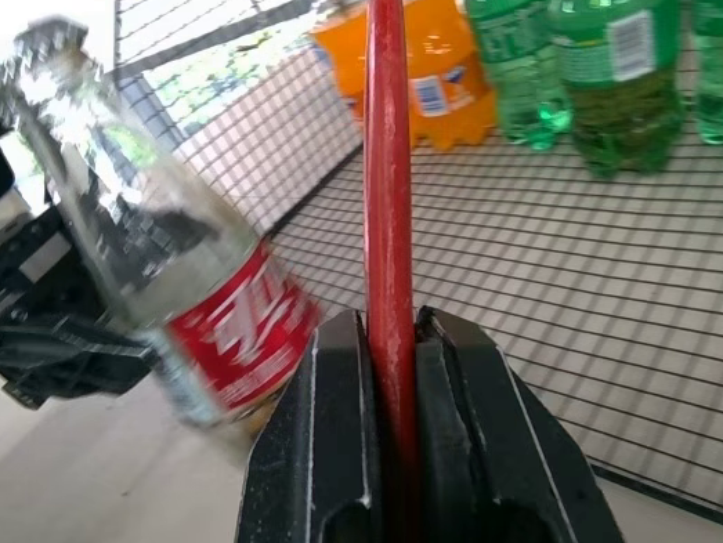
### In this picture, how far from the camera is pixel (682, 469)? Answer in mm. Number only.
197

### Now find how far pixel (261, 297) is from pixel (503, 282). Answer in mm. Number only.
182

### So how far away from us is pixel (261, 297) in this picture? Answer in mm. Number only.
149

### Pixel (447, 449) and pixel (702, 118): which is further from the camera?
pixel (702, 118)

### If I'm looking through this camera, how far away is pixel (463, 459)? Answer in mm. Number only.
61

